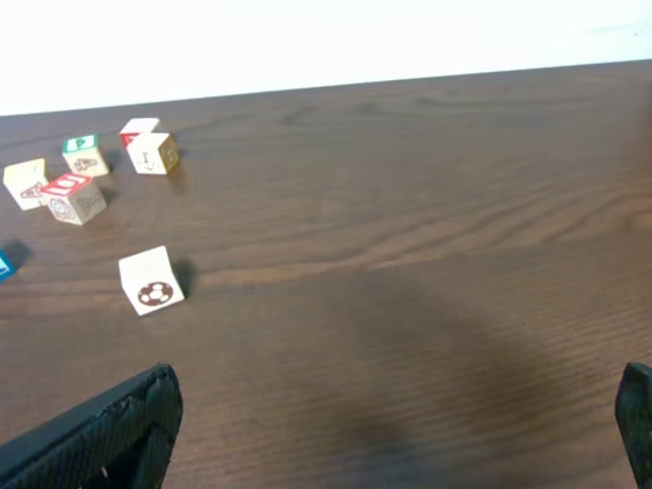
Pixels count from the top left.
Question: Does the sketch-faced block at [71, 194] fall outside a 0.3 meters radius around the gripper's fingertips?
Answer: yes

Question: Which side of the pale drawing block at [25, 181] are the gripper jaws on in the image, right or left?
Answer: right

